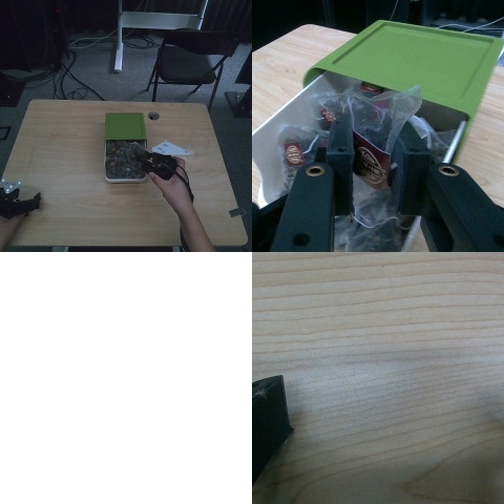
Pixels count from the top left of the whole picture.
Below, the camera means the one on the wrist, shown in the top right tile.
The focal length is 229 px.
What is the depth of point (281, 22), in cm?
125.4
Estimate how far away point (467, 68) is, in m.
0.190
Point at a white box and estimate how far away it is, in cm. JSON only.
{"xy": [262, 144], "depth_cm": 18.9}
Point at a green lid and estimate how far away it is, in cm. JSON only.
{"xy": [418, 58], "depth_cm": 21.1}
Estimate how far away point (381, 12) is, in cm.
133.0
